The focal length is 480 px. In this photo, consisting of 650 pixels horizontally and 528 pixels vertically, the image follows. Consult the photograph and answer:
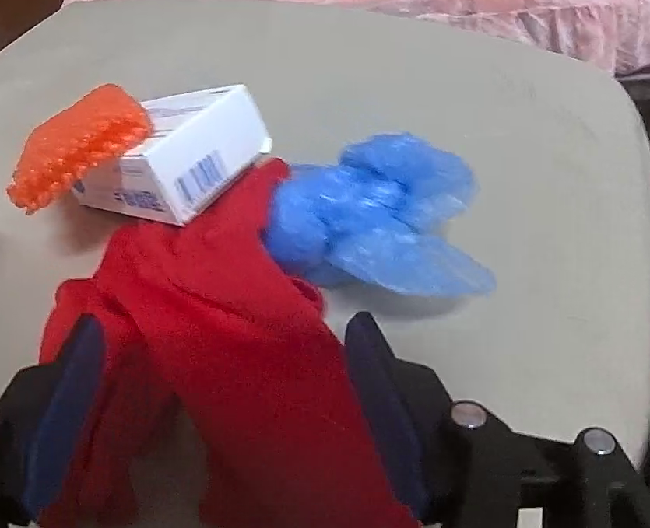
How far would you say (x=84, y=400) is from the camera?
0.305 ft

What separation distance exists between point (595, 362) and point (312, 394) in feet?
0.416

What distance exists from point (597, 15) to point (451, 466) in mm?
854

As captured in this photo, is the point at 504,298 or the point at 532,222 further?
the point at 532,222

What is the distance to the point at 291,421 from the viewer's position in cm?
14.2

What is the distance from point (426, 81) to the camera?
0.296 meters

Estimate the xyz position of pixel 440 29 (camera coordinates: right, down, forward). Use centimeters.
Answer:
(9.9, -18.1, 34.1)

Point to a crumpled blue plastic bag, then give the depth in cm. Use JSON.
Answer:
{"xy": [381, 208], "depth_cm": 16.7}

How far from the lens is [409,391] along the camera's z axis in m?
0.090

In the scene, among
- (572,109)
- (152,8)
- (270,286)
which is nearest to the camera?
(270,286)

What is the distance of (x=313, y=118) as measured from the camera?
0.894 feet

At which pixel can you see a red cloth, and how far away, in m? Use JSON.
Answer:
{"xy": [225, 379], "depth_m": 0.144}

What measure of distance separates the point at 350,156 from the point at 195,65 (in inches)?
7.97

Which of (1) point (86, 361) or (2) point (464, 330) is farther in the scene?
(2) point (464, 330)

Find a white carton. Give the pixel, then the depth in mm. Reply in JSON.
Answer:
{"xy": [181, 155], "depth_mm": 163}

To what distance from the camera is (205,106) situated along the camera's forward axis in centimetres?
17.0

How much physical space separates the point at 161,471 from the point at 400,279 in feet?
0.350

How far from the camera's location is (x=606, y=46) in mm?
682

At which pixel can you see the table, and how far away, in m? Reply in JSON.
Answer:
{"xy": [497, 131], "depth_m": 0.267}

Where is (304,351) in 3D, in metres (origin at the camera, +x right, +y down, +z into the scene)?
(-0.006, 0.028, 0.149)

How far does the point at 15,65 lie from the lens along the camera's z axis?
337 millimetres
